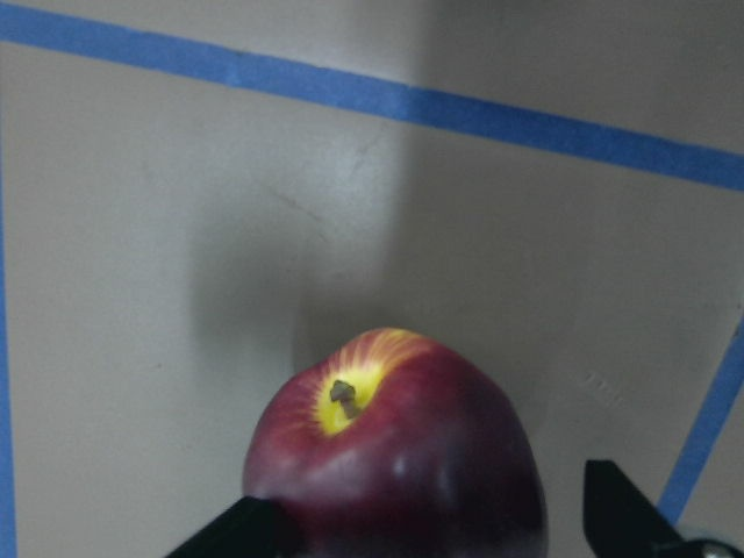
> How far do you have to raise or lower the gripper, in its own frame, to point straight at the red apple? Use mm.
Up by 23 millimeters.
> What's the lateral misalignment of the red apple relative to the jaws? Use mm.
Left by 9 millimeters.
